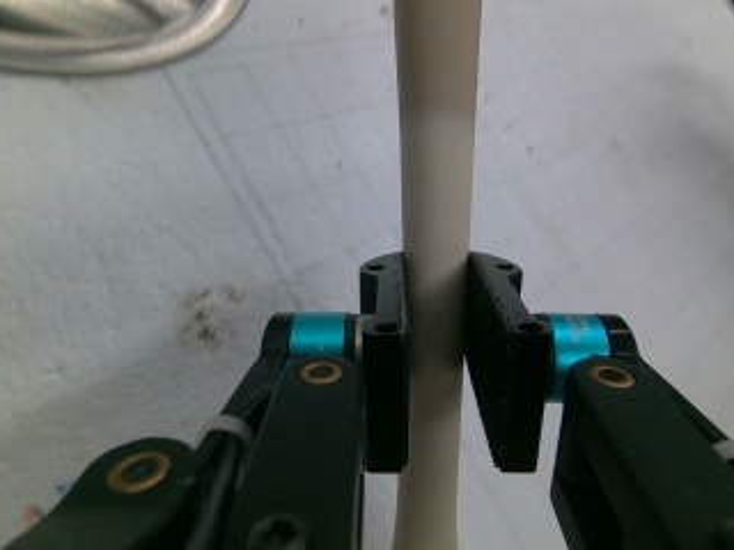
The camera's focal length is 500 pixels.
**What's the distance to the spot at pixel 122,365 from the camera position in cm?**
11.9

**Find which of the spot at pixel 221,347 and the spot at pixel 409,262 lies farther from the camera.**
spot at pixel 221,347

**What is the depth value of the handle located at 430,218 in cm?**
9.3

**20 centimeters: is the spot at pixel 501,427 farther than that from the camera?**
nope

**What's the distance to the spot at pixel 684,310 from the camera position in cm?**
24.3

